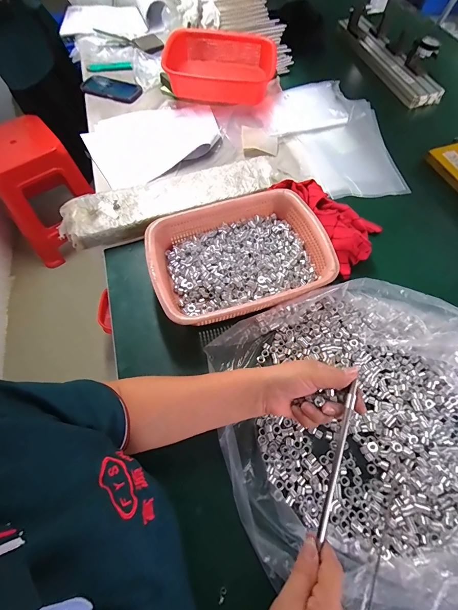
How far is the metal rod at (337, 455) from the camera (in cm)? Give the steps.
Edges: (354, 380), (319, 550)
True size: about 20.3 cm
Size in the image = sqrt((354 - 319)^2 + (550 - 380)^2) = 174 px
Focal length: about 300 px
Depth = focal length * true size / size in the image = 300 * 20.3 / 174 = 35.0 cm
